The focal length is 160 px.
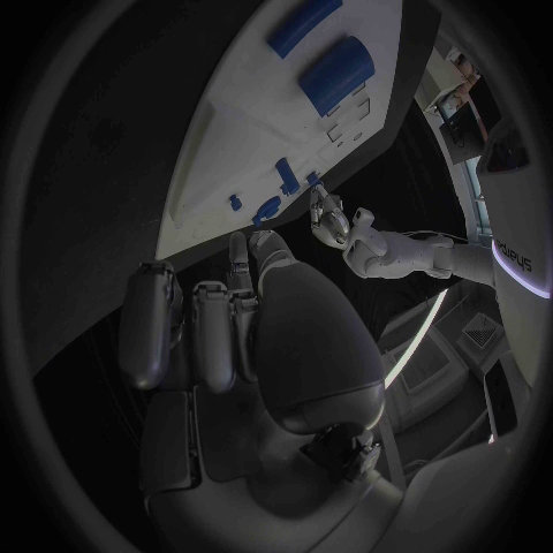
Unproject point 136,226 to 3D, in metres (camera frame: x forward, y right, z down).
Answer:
(0.125, -0.146, -0.042)

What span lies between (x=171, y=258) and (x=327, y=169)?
0.388 metres

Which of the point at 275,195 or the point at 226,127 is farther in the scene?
the point at 275,195

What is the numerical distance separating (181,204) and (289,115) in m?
0.128

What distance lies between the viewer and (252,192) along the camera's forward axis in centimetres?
21.4

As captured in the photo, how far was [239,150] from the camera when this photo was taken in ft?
0.386

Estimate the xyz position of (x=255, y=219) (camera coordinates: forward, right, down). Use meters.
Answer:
(0.344, -0.040, -0.102)

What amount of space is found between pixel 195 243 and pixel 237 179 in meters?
0.148

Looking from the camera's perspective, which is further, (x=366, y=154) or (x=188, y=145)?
(x=366, y=154)

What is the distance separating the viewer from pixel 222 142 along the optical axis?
0.098m

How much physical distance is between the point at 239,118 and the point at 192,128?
3.4 cm

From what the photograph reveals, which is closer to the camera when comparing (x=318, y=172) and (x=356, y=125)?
(x=356, y=125)

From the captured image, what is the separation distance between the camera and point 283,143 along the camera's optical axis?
146 millimetres

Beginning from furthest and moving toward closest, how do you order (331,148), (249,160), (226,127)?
(331,148) > (249,160) > (226,127)

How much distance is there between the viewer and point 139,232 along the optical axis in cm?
13.6

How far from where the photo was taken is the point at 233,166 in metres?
0.132

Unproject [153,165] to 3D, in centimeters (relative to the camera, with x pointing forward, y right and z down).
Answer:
(9.1, -9.6, -7.1)

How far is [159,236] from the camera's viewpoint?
167 mm

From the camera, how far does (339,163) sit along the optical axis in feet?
1.157

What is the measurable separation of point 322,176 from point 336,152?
0.389 ft

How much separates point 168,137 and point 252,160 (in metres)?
0.084

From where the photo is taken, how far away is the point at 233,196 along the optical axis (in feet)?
0.586

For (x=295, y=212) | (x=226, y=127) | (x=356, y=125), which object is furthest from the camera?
(x=295, y=212)
